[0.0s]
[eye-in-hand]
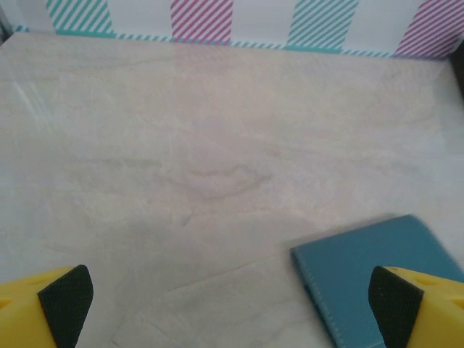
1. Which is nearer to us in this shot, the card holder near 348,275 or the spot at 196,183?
card holder near 348,275
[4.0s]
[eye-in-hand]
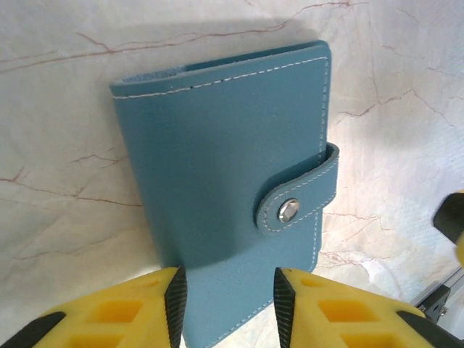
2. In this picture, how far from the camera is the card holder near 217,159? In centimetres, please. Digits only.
8.3
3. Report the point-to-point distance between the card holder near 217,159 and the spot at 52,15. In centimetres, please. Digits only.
5.2
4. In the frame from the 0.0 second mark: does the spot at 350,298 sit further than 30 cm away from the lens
no
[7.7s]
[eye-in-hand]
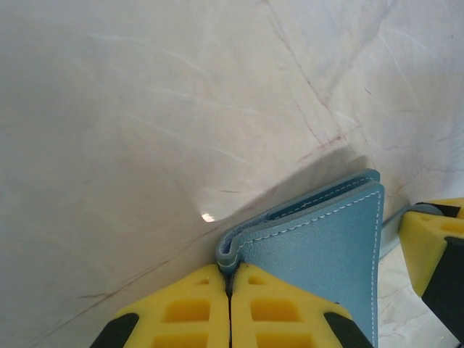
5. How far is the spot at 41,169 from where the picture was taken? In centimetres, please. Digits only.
6.1
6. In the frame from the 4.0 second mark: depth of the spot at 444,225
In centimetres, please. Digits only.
11.3
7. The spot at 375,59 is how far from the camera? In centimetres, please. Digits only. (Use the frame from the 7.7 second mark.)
11.2
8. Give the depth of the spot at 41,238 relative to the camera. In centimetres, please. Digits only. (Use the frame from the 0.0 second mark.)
20.0
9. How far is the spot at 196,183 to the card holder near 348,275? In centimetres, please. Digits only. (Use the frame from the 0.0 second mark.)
13.3
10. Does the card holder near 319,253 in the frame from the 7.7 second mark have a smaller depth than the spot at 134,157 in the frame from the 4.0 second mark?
no
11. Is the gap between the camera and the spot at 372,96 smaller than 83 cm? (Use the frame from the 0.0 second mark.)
yes
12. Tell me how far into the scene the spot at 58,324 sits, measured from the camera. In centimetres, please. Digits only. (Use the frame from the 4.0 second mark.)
5.8
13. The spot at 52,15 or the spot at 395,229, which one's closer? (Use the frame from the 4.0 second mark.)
spot at 52,15
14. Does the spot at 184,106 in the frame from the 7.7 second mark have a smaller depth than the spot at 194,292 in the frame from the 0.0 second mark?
yes
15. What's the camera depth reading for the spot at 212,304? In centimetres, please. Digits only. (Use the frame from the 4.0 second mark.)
10.5
